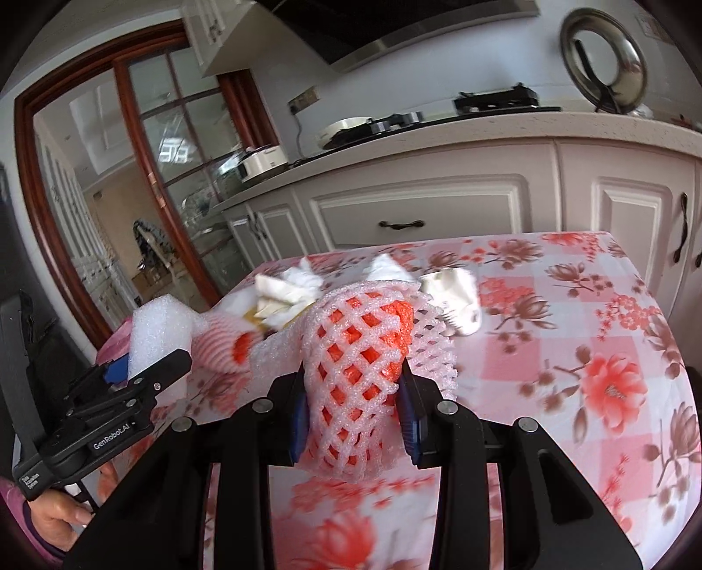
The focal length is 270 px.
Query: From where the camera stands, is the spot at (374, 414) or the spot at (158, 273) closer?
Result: The spot at (374, 414).
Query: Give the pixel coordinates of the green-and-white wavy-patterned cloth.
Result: No green-and-white wavy-patterned cloth in view.
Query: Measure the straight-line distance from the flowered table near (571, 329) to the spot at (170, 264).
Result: 298.6 centimetres.
